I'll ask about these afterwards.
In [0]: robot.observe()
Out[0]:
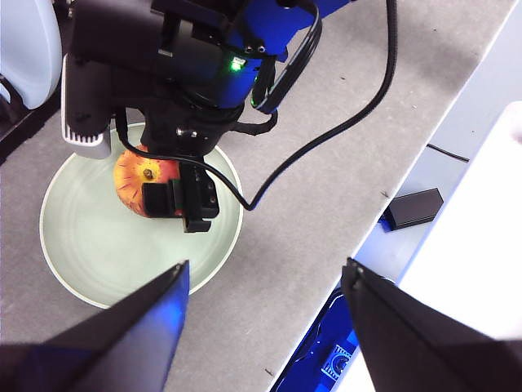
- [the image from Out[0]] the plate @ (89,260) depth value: 0.384 meters
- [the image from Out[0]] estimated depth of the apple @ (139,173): 0.341 meters
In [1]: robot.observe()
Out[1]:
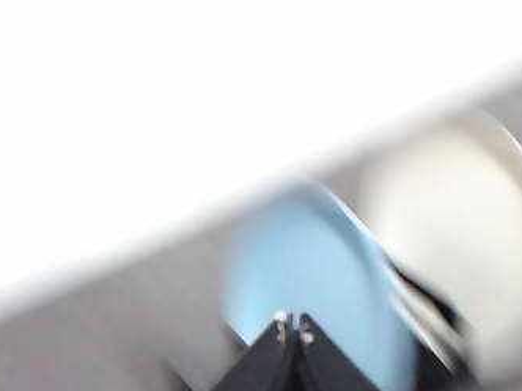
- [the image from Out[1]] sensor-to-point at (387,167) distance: 0.698 meters
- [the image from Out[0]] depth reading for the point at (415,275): 0.367 meters
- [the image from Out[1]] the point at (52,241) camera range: 0.827 meters
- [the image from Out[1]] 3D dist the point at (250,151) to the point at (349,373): 0.821 meters
